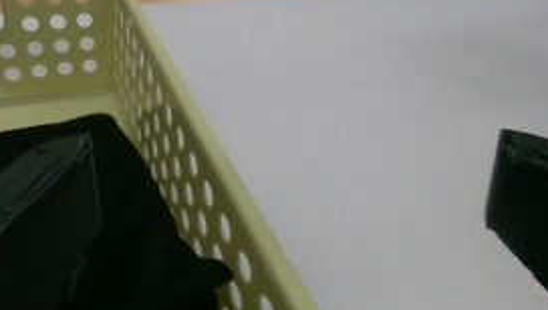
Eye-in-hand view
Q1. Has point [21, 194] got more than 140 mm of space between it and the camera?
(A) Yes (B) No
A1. B

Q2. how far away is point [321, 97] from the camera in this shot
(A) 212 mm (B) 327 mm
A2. B

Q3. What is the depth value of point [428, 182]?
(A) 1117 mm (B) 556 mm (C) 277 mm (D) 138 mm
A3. C

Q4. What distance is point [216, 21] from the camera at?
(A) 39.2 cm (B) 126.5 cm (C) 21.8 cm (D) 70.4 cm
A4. A

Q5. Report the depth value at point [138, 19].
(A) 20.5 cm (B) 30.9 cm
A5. A

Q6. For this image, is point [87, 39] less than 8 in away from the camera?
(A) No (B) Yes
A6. A

